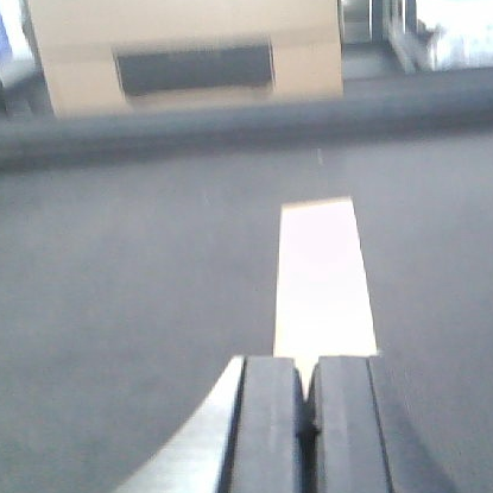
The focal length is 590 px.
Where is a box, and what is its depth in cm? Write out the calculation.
Pixel: (149, 38)
Edge pixels: (38, 41), (338, 26)
Size in the image = sqrt((338 - 38)^2 + (41 - 26)^2) = 300 px
Physical size ≈ 45.5 cm
Distance from the camera = focal length * physical size / size in the image = 590 * 45.5 / 300 = 89.5 cm
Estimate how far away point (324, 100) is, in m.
0.916
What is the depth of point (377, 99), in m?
0.919
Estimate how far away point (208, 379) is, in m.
0.493
